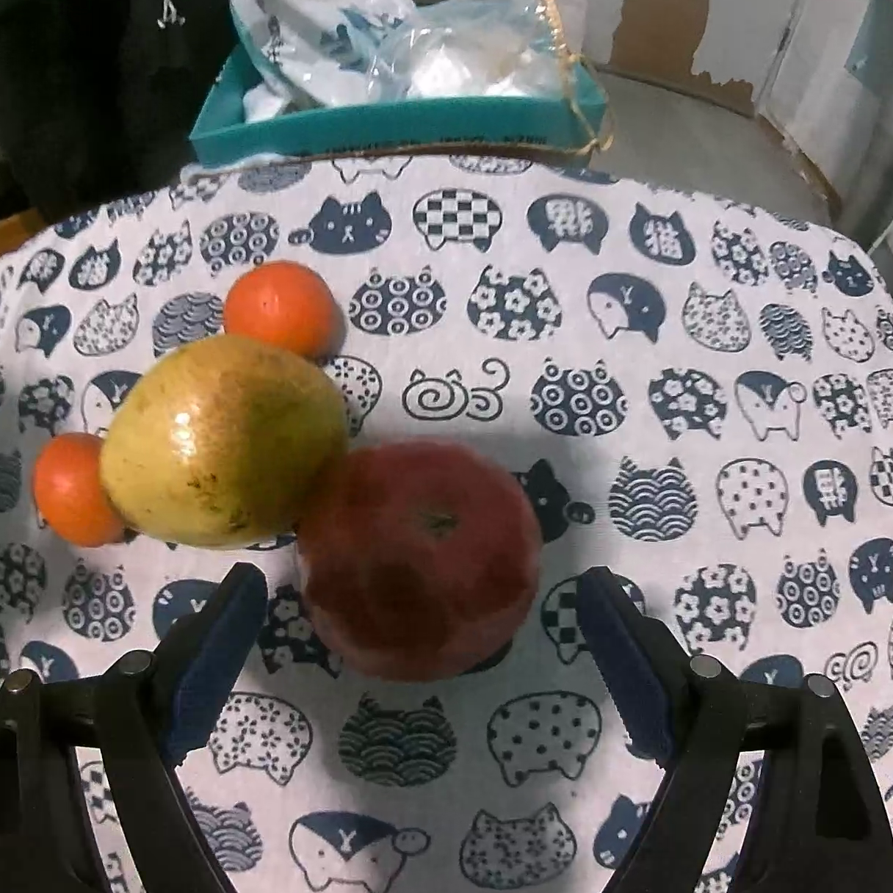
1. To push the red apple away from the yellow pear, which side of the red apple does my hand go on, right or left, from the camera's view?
Left.
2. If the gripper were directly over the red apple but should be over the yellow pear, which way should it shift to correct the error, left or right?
Left.
